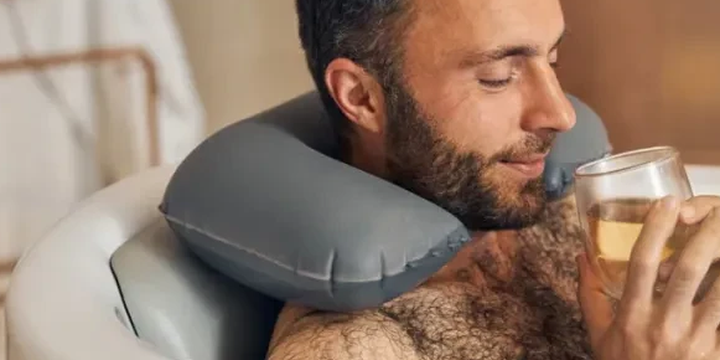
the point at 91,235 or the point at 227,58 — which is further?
the point at 227,58

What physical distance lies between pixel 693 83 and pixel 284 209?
1.04m

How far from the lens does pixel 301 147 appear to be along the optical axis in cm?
120

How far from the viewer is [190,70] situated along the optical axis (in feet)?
7.27

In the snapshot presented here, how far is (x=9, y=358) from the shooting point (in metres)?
1.03

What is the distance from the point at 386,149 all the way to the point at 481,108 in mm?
127

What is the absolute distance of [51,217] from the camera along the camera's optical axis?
183cm

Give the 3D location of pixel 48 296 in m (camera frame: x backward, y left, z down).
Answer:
(-1.07, 0.30, 0.11)

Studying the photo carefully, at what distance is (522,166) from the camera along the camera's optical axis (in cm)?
119

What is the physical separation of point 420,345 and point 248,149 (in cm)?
28

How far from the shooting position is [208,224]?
1131mm

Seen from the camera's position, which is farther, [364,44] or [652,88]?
[652,88]

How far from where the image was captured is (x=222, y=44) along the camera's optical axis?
2198mm

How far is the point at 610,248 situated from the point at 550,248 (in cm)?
30

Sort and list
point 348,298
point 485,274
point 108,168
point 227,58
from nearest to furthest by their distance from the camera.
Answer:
point 348,298
point 485,274
point 108,168
point 227,58

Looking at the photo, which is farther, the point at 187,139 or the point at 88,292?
the point at 187,139

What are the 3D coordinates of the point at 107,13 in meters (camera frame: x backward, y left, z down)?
(-1.81, 0.41, -0.27)

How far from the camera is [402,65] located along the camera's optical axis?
1180 mm

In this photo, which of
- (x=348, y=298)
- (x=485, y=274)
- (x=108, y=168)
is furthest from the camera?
(x=108, y=168)

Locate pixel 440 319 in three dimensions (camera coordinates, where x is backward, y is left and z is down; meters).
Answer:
(-1.16, -0.08, 0.14)

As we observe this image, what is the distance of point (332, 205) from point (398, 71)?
0.18 meters

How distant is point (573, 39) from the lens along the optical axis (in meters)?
1.99

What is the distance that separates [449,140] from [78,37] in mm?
856
